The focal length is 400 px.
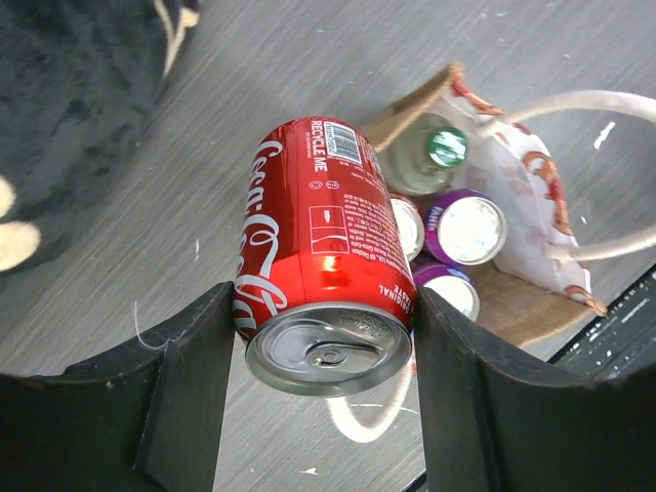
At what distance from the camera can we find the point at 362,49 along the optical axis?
40.3 centimetres

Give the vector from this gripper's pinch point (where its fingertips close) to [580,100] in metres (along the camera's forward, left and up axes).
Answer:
(0.066, -0.139, 0.097)

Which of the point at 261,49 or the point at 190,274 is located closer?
the point at 261,49

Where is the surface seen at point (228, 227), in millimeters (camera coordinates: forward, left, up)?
(425, 106, 22)

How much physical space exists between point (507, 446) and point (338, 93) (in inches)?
15.43

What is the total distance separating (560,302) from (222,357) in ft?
0.927

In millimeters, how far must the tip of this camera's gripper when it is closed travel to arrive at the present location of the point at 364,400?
354

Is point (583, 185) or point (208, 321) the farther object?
point (583, 185)

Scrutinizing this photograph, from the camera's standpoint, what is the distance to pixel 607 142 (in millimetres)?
426

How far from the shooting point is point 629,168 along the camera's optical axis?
0.432 meters

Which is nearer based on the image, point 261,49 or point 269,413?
point 261,49

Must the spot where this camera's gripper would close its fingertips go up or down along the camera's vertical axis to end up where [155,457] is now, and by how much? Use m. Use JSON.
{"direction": "down", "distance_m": 0.023}

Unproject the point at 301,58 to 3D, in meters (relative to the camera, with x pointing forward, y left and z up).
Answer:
(0.402, 0.026, 0.190)

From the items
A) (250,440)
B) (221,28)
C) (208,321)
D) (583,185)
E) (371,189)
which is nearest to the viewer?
(208,321)

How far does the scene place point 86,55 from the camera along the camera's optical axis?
23.7cm

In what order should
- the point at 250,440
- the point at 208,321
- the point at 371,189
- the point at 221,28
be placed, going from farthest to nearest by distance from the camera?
the point at 250,440, the point at 221,28, the point at 371,189, the point at 208,321

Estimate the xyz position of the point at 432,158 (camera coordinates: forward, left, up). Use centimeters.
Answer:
(25.7, -6.7, 5.7)

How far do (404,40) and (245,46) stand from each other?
0.525 ft

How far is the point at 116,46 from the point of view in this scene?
256 mm

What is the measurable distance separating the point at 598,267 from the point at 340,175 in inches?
16.70

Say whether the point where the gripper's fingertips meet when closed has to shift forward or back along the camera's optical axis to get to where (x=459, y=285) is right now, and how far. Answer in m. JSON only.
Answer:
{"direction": "forward", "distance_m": 0.173}

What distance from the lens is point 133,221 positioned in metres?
0.420

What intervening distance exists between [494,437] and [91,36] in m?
0.286

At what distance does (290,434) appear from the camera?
0.466 meters

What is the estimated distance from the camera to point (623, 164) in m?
0.431

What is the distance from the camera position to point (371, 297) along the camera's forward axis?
119 millimetres

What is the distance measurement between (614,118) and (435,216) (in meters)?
0.266
